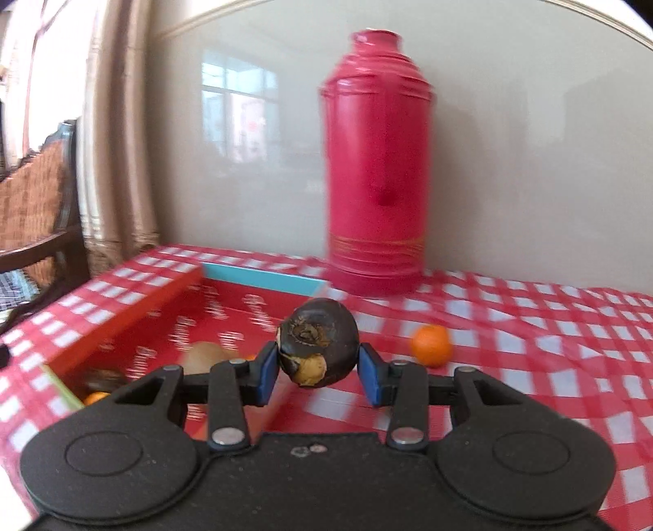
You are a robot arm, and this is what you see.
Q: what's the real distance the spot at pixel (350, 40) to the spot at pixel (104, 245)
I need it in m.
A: 0.661 m
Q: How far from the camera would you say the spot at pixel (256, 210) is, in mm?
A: 582 mm
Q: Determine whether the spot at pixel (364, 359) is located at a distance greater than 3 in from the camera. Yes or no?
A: yes
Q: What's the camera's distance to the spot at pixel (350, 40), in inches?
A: 15.8 in
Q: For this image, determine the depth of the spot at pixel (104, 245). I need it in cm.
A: 56.7 cm
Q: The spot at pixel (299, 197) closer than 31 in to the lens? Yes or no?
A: yes
